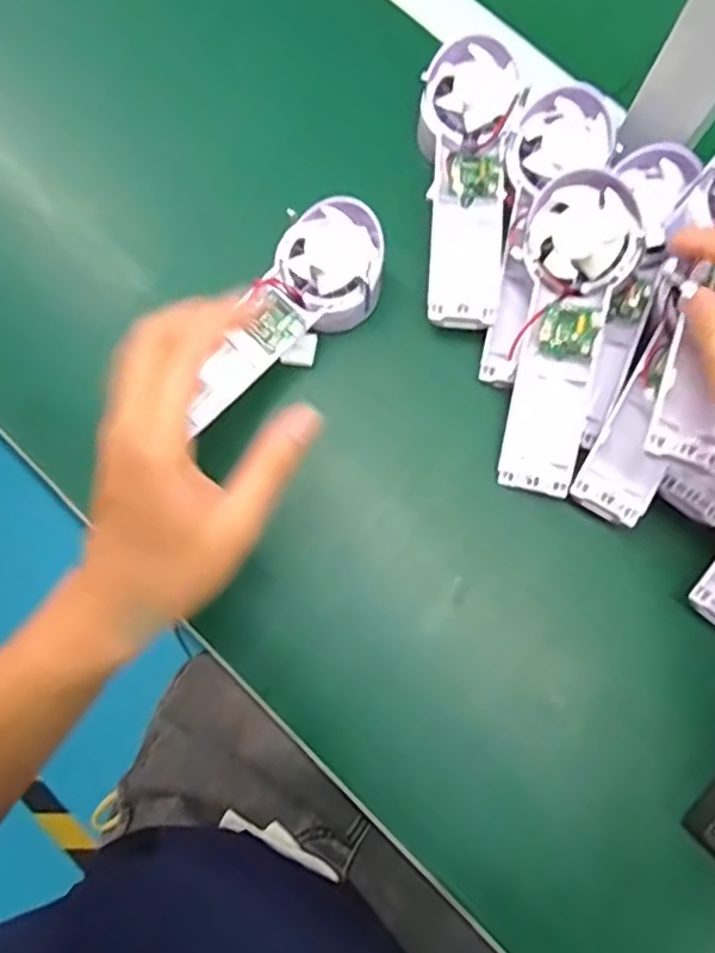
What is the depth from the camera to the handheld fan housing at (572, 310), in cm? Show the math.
Edge pixels: (593, 168), (547, 496)
Actual span across the line of sight ≈ 19.2 cm
Span in the image = √((593 − 547)² + (496 − 168)²) = 331 px
Focal length ≈ 670 px
Depth = focal length × actual span / span in the image = 670 × 19.2 / 331 = 38.9 cm
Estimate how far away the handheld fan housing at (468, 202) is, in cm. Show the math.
Edge pixels: (479, 35), (448, 329)
Actual span across the line of sight ≈ 18.7 cm
Span in the image = √((479 − 448)² + (329 − 35)²) = 296 px
Depth = focal length × actual span / span in the image = 670 × 18.7 / 296 = 42.3 cm
